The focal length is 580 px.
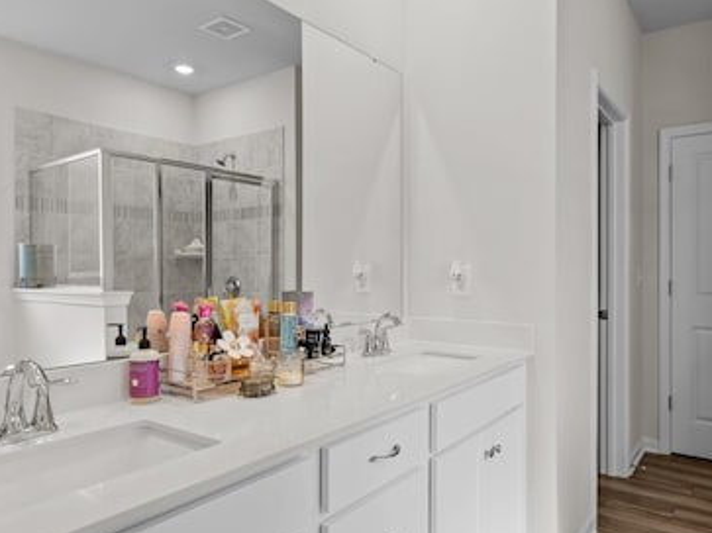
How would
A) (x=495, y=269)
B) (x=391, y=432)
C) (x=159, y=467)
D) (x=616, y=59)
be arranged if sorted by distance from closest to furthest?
(x=159, y=467), (x=391, y=432), (x=495, y=269), (x=616, y=59)

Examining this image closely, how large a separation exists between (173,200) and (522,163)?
128cm

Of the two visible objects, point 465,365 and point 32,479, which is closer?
point 32,479

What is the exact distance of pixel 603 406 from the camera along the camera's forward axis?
320 centimetres

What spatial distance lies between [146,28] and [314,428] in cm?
111

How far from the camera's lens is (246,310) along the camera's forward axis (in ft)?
5.53

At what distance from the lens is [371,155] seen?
231 centimetres

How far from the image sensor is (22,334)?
4.12 feet

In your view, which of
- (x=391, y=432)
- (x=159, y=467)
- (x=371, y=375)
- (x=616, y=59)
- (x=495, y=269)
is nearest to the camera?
(x=159, y=467)

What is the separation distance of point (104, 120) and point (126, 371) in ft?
2.03

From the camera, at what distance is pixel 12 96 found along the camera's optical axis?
126 centimetres

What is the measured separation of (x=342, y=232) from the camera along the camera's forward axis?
7.08 feet

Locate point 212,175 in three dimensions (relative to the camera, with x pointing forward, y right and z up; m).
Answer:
(1.68, -0.41, 0.26)

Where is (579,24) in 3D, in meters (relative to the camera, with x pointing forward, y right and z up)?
(2.39, 0.92, 0.99)

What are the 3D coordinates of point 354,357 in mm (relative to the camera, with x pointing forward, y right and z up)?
(2138, -6, -344)

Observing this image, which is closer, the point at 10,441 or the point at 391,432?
the point at 10,441

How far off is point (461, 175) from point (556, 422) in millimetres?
1022

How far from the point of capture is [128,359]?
4.70 feet

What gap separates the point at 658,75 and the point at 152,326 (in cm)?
351

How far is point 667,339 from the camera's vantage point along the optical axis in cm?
356

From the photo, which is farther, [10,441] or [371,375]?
[371,375]

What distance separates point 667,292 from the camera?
356 centimetres

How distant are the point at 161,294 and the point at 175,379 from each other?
233 millimetres
